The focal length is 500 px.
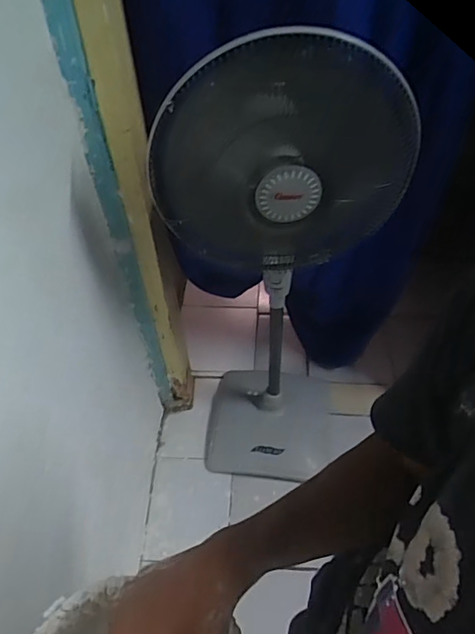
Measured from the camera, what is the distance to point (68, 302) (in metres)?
1.179

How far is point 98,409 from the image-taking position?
4.475ft

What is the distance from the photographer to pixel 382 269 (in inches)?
56.00

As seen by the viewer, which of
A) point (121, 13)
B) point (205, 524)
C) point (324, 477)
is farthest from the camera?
point (205, 524)

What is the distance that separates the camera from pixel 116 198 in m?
1.011

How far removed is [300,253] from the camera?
966 mm

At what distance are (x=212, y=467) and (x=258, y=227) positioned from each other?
2.808 ft

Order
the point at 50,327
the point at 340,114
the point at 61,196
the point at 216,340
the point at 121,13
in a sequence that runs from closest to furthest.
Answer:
the point at 121,13 < the point at 340,114 < the point at 61,196 < the point at 50,327 < the point at 216,340

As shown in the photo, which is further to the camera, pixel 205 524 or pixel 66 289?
pixel 205 524

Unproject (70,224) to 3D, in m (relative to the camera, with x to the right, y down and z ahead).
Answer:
(-0.344, -0.191, 1.034)

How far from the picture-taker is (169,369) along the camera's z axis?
1455 millimetres

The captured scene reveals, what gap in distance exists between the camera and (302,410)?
1558 millimetres

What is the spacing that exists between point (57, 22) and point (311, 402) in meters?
1.211

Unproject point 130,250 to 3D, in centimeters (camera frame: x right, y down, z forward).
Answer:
(-24.1, -15.1, 113.4)

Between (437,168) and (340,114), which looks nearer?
(340,114)

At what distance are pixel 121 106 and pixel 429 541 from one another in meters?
0.809

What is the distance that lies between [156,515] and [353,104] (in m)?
1.133

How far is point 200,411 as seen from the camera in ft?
5.312

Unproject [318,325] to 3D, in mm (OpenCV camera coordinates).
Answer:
(240, 26, 1481)

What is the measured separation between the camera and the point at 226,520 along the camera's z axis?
1.348 m

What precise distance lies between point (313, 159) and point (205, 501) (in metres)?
0.975

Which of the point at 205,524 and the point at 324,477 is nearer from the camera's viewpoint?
the point at 324,477

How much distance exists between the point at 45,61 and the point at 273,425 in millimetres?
1105
